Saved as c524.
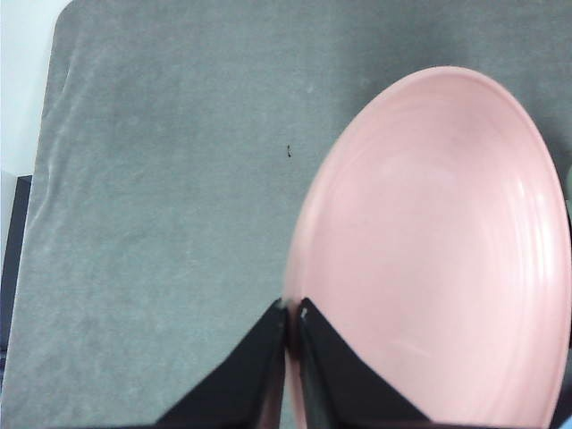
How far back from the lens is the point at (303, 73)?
About 507 millimetres.

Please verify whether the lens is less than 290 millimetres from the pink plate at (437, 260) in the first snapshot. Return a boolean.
True

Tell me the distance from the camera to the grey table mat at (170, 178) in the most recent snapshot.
Close to 509 millimetres.

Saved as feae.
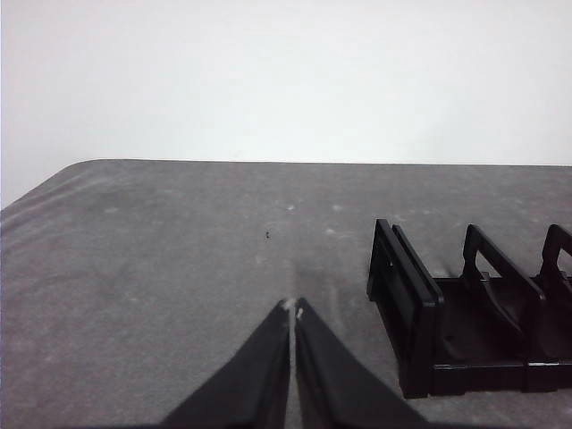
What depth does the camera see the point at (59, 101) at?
Close to 701 millimetres.

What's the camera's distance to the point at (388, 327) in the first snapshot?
Looks like 173 millimetres.

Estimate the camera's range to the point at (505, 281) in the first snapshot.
I'd say 218 millimetres.

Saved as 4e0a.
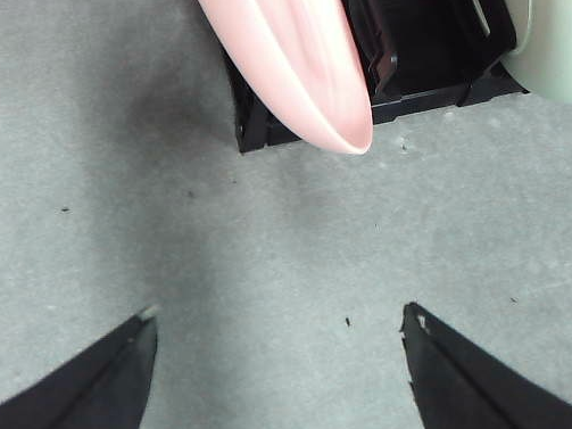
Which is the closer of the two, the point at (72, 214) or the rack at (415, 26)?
The closer one is the point at (72, 214).

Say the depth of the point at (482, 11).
That's 308 millimetres.

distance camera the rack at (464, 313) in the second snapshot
Looks like 350 millimetres.

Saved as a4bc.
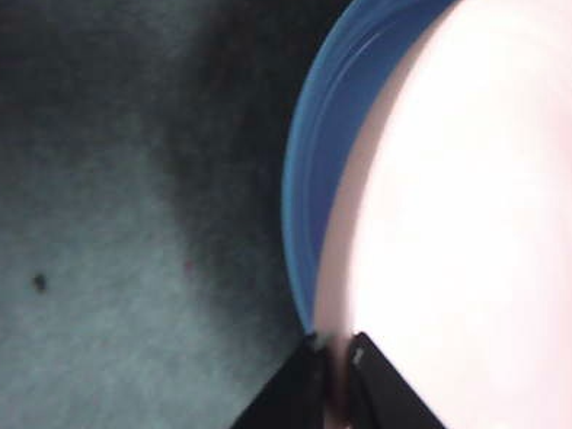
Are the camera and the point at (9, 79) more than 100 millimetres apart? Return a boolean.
True

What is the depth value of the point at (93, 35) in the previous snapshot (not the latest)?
329 millimetres or so.

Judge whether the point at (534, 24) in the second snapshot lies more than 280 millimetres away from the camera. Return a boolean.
True

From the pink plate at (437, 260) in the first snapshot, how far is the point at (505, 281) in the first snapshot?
Around 53 millimetres, point to point.

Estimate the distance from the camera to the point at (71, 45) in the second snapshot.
The depth is 664 millimetres.

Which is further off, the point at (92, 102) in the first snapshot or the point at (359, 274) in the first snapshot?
The point at (92, 102) in the first snapshot, it's more distant.

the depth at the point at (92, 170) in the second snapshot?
It's about 678 millimetres away.

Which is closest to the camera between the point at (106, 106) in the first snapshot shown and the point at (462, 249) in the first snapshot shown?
Closer: the point at (462, 249) in the first snapshot shown

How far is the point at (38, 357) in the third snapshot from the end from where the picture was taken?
Estimated at 302 millimetres.

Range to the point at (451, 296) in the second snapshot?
I'd say 366 millimetres.

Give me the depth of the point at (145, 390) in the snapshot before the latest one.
About 115 millimetres.

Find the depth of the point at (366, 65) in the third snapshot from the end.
Depth: 681 millimetres.

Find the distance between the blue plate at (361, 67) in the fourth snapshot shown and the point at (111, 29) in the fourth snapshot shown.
Best guess: 84 millimetres.

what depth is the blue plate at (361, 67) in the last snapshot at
Approximately 231 millimetres.

